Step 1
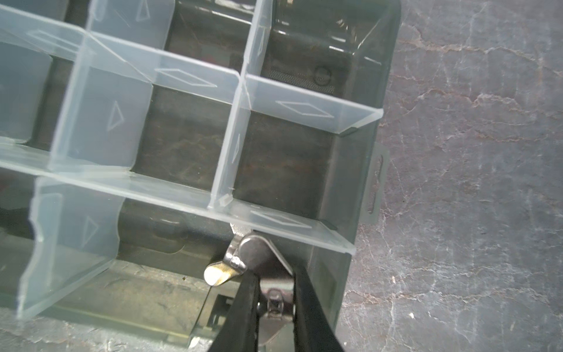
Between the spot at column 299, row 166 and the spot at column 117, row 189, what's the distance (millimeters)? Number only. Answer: 108
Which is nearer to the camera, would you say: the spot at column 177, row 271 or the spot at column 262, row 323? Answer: spot at column 262, row 323
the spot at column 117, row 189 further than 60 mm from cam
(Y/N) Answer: Y.
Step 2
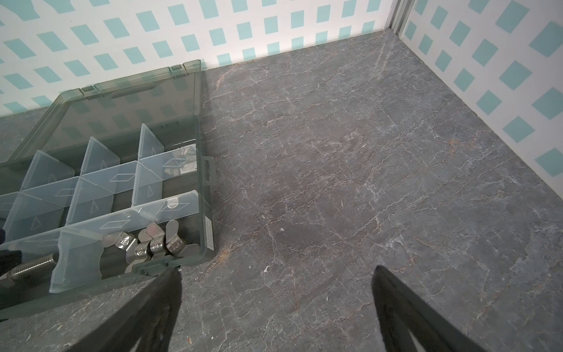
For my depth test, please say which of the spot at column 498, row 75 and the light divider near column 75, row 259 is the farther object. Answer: spot at column 498, row 75
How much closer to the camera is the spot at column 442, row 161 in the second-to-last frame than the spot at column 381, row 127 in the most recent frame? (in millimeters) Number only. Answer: 161
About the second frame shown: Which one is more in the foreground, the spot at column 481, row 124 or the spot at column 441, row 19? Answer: spot at column 481, row 124
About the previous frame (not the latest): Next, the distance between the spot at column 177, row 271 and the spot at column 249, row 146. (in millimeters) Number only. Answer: 98
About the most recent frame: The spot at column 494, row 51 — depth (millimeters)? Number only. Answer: 317
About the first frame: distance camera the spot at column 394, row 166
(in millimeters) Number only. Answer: 158
